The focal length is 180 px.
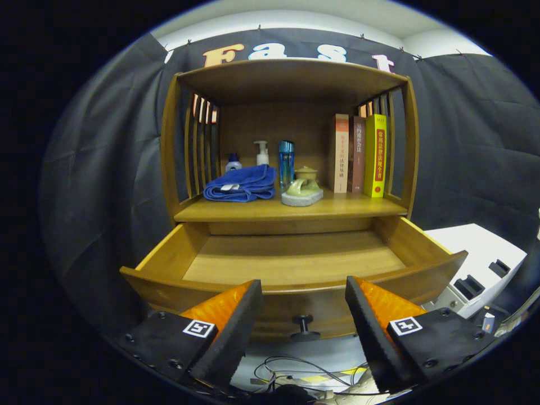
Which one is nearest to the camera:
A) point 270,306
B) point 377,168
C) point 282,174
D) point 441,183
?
point 270,306

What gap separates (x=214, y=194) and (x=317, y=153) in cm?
44.4

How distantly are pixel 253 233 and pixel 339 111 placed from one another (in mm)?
638

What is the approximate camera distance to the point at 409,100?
0.892 feet

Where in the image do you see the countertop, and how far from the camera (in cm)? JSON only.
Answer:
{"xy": [341, 207], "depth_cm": 41.0}

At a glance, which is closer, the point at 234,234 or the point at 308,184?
the point at 308,184

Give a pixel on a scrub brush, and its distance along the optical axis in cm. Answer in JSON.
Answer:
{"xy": [302, 188], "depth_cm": 47.2}

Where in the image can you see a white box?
(479,264)

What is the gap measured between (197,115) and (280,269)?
54.4 cm

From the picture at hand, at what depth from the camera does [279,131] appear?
2.217 ft

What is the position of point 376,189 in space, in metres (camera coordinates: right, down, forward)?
(0.312, -0.047, 0.479)

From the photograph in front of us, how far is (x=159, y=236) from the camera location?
1.010m

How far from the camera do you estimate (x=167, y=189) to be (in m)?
0.376

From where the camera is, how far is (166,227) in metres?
1.026

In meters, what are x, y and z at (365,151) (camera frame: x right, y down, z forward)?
(0.295, -0.193, 0.505)

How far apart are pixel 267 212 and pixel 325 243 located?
0.207 meters

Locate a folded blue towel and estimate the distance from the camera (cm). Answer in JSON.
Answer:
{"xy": [241, 184], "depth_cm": 50.0}

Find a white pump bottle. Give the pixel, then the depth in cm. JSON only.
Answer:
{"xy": [262, 153], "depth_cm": 66.8}

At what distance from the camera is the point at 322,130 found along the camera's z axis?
664 millimetres

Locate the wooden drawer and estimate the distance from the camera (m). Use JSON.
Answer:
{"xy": [296, 260], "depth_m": 0.421}

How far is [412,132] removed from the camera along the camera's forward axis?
0.987 feet

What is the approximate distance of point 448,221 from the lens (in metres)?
0.838

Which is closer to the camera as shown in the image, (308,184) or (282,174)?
(308,184)
